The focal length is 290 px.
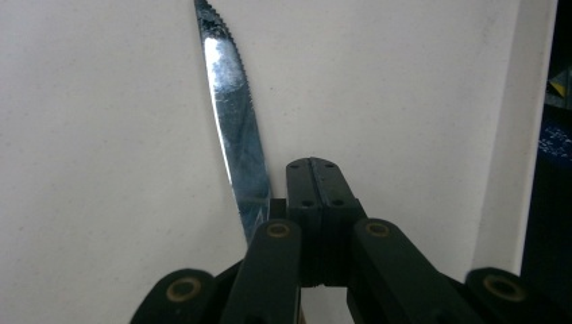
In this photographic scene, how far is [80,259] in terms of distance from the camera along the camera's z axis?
0.316 feet

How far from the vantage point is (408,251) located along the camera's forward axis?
2.42 inches

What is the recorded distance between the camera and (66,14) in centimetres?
11.5

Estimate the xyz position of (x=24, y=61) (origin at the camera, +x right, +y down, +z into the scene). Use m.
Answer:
(-0.097, -0.037, 0.108)

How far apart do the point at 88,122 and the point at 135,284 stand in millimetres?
60

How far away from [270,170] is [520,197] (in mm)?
97

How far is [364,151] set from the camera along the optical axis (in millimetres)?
119

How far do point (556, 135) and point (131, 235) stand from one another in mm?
243

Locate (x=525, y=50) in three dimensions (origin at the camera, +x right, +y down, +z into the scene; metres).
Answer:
(0.113, -0.052, 0.136)

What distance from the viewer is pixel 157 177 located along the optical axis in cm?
10.6

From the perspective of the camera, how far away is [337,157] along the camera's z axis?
0.117m

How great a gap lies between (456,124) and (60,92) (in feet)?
0.527

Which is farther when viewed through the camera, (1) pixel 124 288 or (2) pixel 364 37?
(2) pixel 364 37

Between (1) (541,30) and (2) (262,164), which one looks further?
(1) (541,30)

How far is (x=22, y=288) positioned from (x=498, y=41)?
218 millimetres

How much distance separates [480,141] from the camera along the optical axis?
12.7 cm

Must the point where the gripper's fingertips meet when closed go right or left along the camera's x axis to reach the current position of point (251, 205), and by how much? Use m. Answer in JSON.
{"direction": "left", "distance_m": 0.023}

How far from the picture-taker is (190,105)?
0.372 feet

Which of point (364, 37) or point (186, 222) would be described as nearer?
point (186, 222)

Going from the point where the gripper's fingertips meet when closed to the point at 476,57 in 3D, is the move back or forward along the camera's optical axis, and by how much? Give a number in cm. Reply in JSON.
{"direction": "forward", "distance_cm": 2.5}

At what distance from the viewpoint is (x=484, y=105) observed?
0.433 ft

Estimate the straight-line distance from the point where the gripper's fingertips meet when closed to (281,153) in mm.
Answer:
16

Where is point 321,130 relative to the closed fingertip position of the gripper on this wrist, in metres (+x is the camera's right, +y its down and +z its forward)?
(0.004, -0.019, 0.006)

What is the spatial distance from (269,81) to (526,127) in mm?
109

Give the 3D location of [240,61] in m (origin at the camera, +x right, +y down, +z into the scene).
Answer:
(-0.018, -0.041, 0.120)
